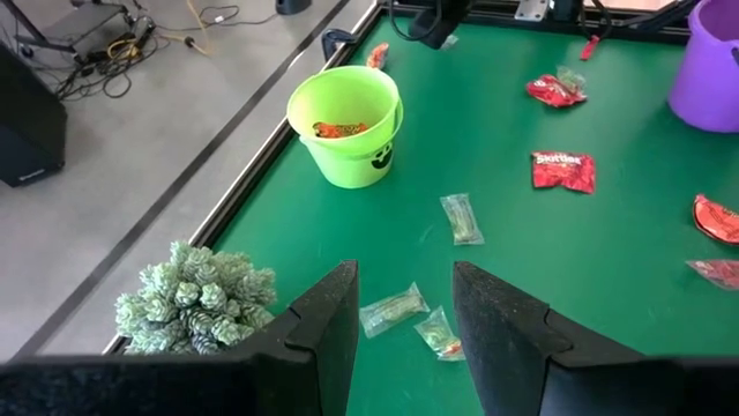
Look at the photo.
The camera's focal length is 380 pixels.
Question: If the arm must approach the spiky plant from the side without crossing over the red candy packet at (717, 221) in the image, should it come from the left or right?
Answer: Left

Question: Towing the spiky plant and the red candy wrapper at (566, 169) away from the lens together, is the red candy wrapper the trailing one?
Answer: No

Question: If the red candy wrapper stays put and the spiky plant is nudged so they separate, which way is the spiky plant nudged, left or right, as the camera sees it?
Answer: Left

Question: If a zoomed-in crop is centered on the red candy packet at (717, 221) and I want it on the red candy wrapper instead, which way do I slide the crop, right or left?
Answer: Left

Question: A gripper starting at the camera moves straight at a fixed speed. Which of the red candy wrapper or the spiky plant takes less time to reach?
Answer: The spiky plant

